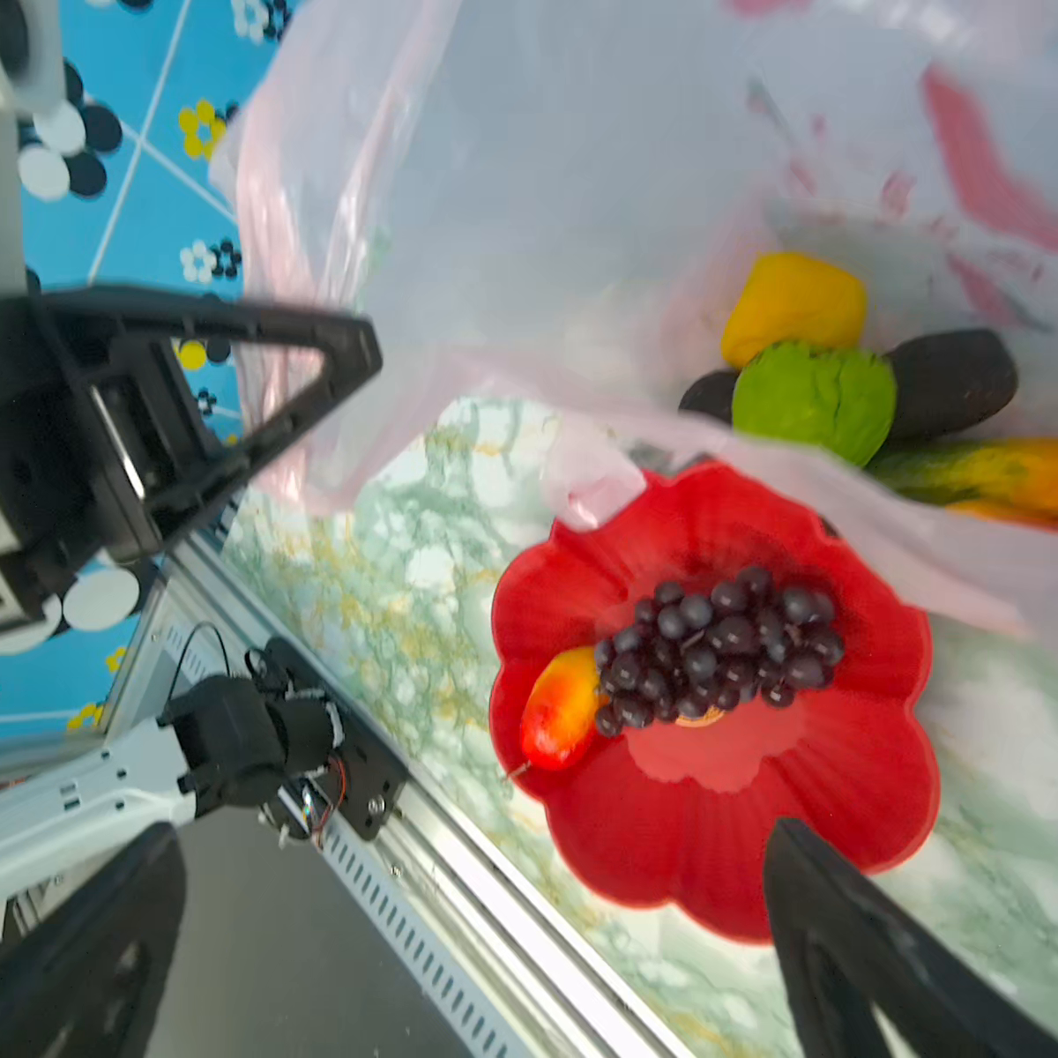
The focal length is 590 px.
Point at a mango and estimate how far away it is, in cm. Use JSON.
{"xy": [1031, 477], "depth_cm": 27.5}
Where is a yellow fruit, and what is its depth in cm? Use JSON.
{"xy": [792, 306], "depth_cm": 32.1}
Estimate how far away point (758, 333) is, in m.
0.33
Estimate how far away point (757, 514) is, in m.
0.35
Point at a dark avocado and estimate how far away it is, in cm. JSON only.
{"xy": [949, 378], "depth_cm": 28.9}
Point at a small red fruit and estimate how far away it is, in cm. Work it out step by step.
Pixel: (560, 709)
Opposite edges: (528, 699), (596, 714)
Apparent span = √((596 - 528)² + (714 - 699)²) = 70 px
Physical span ≈ 4.4 cm
Depth = focal length · physical span / apparent span = 590 · 4.4 / 70 = 37.1 cm
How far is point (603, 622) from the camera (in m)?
0.41
